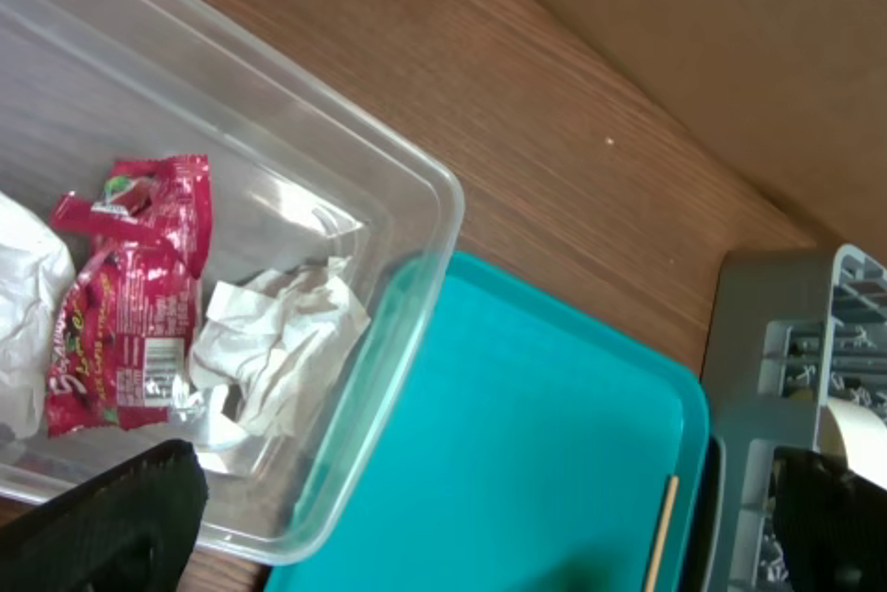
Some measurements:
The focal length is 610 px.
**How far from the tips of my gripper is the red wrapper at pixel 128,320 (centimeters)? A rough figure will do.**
Approx. 26 cm

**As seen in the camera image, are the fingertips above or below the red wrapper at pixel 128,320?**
Below

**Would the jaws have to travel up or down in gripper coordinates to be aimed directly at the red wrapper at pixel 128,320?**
Down

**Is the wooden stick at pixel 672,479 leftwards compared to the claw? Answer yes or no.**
No

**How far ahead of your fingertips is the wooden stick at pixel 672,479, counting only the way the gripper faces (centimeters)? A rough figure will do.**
Approx. 28 cm

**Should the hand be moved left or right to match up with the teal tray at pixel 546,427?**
Right

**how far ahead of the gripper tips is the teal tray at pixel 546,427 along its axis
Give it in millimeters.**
Approx. 261 mm

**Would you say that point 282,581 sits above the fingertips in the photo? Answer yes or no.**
No

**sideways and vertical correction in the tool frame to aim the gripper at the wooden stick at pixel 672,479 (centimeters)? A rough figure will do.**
Right: 14 cm, down: 30 cm

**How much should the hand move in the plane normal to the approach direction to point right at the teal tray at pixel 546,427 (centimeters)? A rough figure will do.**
Right: 4 cm, down: 22 cm

